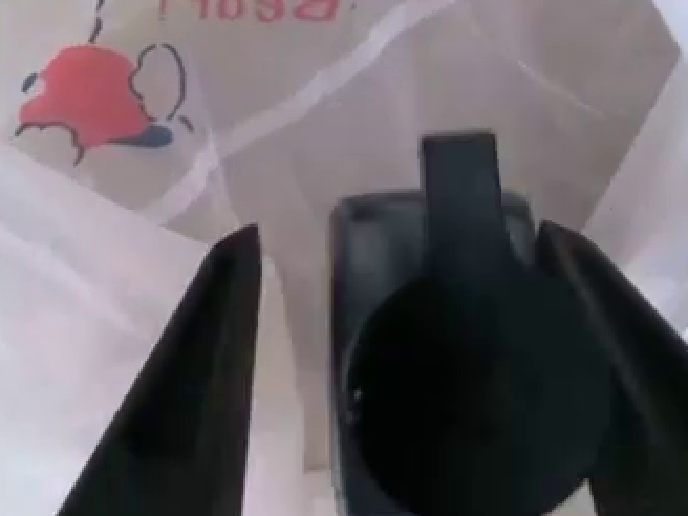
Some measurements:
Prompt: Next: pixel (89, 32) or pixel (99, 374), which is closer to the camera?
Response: pixel (99, 374)

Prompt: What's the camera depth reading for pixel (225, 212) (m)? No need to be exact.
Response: 0.22 m

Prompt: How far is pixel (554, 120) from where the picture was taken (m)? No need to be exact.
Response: 0.22 m

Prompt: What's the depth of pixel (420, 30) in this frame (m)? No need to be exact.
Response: 0.24 m

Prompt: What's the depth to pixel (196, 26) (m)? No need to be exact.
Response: 0.24 m

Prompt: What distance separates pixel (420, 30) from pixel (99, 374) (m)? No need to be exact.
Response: 0.15 m

